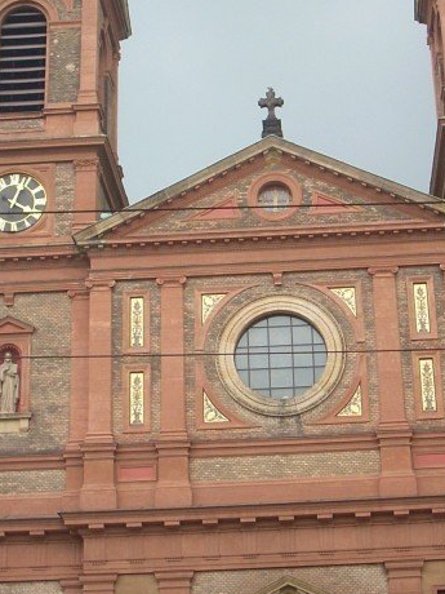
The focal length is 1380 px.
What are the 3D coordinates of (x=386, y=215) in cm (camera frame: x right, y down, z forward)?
(437, -218, 3656)

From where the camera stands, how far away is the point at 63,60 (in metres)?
40.0

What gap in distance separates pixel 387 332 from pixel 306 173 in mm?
5117

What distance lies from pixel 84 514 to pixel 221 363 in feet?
17.1

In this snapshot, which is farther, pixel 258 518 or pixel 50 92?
pixel 50 92

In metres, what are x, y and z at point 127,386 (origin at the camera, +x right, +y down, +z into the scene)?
(-2.44, 2.29, 35.60)

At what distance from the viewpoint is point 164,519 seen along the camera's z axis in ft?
111

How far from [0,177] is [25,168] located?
0.72 m

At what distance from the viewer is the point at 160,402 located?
116ft

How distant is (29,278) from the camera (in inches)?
1459

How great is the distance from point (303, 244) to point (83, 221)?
616cm

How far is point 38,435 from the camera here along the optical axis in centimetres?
3562

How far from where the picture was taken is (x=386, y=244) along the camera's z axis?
3621 centimetres

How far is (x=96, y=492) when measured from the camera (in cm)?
3436

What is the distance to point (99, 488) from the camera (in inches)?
1355

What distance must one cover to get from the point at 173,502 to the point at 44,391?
4.64m

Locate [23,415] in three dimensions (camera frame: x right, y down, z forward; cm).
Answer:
(-507, 301, 3569)

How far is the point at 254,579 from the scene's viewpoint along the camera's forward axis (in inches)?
1322

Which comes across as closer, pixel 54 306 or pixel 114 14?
pixel 54 306

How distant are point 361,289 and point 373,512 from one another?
6054 mm

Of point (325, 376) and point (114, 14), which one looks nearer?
point (325, 376)
